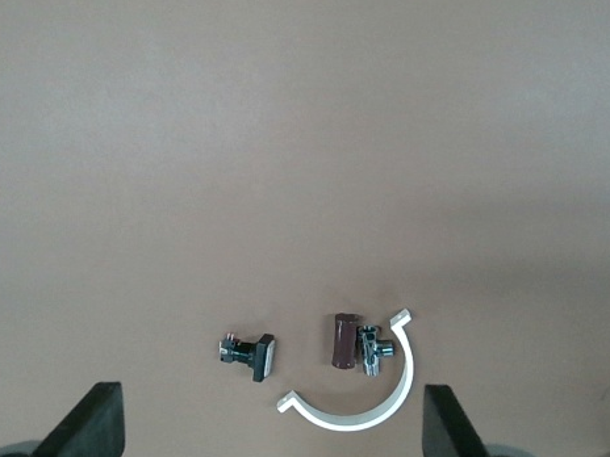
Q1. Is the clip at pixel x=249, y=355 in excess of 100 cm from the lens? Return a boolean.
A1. false

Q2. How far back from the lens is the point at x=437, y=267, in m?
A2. about 0.61 m

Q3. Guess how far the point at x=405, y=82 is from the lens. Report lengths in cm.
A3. about 58 cm

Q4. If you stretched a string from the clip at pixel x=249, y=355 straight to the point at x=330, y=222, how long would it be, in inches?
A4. about 7 in

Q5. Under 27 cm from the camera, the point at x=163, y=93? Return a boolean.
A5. false

